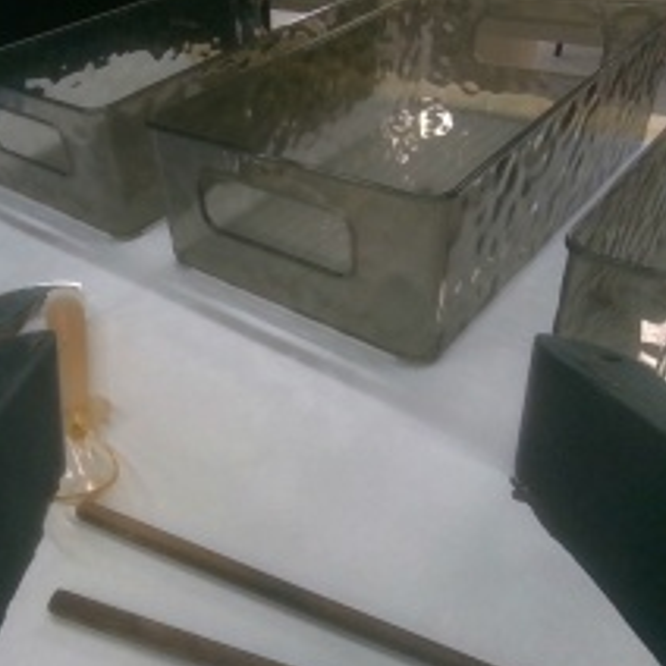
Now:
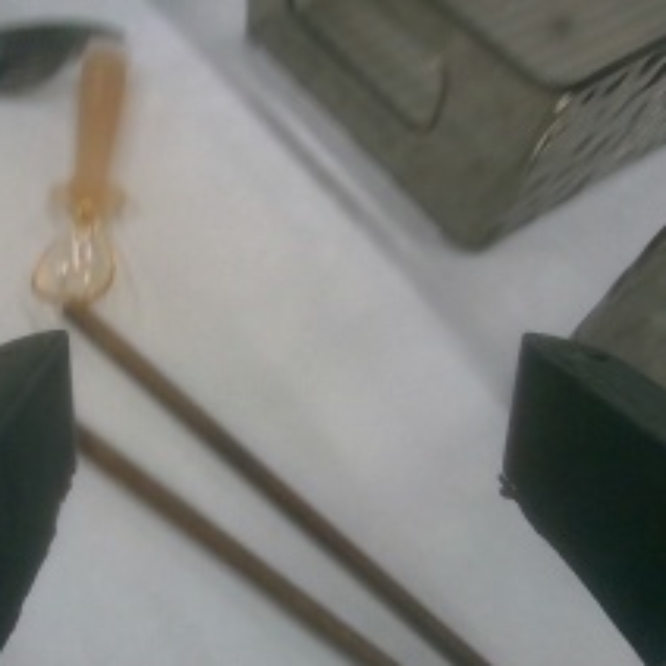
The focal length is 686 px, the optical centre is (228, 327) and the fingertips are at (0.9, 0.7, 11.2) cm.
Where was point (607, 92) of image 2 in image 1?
[478, 197]
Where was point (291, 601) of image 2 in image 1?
out of view
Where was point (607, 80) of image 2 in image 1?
[474, 184]
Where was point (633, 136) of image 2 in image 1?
[515, 236]
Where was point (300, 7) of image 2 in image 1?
[218, 225]
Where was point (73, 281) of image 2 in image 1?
[80, 482]
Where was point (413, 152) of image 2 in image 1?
[347, 298]
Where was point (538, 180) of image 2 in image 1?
[457, 287]
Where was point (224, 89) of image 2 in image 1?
[171, 304]
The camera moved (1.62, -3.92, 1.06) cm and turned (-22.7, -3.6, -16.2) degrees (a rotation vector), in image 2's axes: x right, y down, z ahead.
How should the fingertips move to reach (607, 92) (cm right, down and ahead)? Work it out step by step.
Same point in image 1: (478, 197)
Lens distortion: small
Without the rotation = (478, 197) rotated by (22.7, 3.6, 16.2) degrees = (645, -27)
Disparity in y = -27 − 92 = -119 px
Pixels from centre = -27 − 327 = -354 px
Depth = (focal length × move down − pixels from centre × move ahead) ÷ disparity = (686 × (-3.92) − (-354) × 1.06) ÷ (-119) = (-2689.12 − (-375.24)) ÷ (-119) = -2313.88 ÷ (-119) = 19.4 cm
Right of the camera = (x − centre x) × depth ÷ focal length = (607 − 228) × 19.4 ÷ 686 = 10.7 cm
Down from the camera = (y − centre y) × depth ÷ focal length = (92 − 327) × 19.4 ÷ 686 = -6.6 cm
From the fingertips = (right, down, depth) − fingertips = (10.7, -6.6, 19.4) − (0.9, 0.7, 11.2) = (9.8, -7.3, 8.2) cm
Between the fingers? no
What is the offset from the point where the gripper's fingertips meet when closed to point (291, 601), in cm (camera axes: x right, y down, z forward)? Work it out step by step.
Same point in image 1: out of view, so can't triangulate
Depth ≈ 18.8 cm
Right of the camera = (x − centre x) × depth ÷ focal length = (291 − 228) × 18.8 ÷ 686 = 1.7 cm
Down from the camera = (y − centre y) × depth ÷ focal length = (601 − 327) × 18.8 ÷ 686 = 7.5 cm
From the fingertips = (right, down, depth) − fingertips = (1.7, 7.5, 18.8) − (0.9, 0.7, 11.2) = (0.8, 6.8, 7.6) cm
Between the fingers? no
